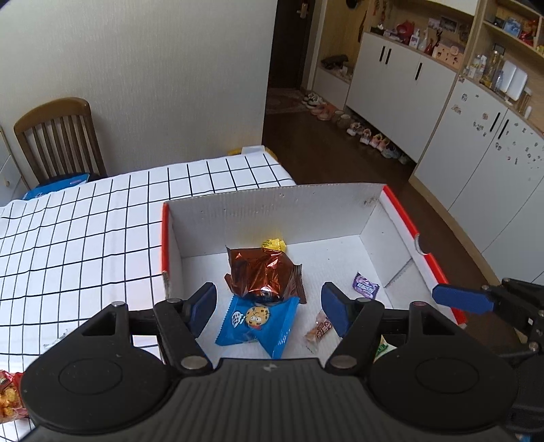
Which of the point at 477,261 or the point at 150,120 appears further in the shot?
the point at 477,261

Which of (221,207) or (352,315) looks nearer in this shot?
(352,315)

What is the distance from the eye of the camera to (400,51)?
1.413 m

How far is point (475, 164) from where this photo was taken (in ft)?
3.910

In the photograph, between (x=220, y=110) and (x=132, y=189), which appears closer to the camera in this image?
(x=132, y=189)

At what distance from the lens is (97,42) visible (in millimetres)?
598

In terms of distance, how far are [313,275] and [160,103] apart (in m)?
0.994

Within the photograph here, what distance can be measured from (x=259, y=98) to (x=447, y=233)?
1.518m

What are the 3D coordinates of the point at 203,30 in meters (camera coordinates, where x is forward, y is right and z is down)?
(0.760, -0.260, -0.776)

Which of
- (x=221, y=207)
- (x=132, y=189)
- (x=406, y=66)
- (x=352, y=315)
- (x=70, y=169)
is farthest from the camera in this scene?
(x=406, y=66)

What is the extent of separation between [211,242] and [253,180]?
172 millimetres

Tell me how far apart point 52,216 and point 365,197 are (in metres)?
0.535

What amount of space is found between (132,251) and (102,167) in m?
0.798

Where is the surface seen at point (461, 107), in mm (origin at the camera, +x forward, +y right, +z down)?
(1154, 1240, -770)

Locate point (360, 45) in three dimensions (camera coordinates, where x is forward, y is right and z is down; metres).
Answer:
(1.735, 0.814, -1.617)

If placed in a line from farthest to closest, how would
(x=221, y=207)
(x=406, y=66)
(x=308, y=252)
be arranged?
(x=406, y=66), (x=308, y=252), (x=221, y=207)

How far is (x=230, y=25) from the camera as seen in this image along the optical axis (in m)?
0.780

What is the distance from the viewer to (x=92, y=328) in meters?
0.070

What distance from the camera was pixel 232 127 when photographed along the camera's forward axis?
1174 millimetres

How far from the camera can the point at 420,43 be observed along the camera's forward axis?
143.6cm

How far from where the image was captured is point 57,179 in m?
0.843

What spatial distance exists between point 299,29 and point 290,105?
3.114 feet

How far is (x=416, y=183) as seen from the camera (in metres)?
1.717
